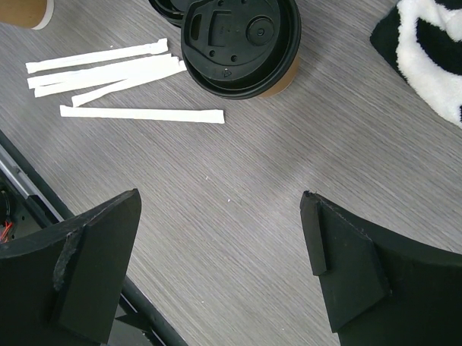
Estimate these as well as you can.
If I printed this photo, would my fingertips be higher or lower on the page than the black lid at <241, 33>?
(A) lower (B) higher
A

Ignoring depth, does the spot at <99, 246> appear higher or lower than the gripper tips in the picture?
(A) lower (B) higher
A

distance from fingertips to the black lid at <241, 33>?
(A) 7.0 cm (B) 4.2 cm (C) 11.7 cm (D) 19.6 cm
C

